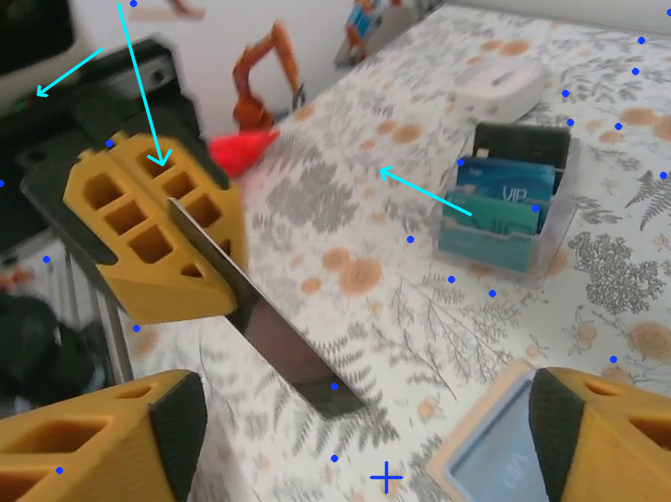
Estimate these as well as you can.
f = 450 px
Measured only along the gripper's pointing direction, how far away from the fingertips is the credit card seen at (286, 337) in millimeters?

44 mm.

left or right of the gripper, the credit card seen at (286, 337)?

Left.

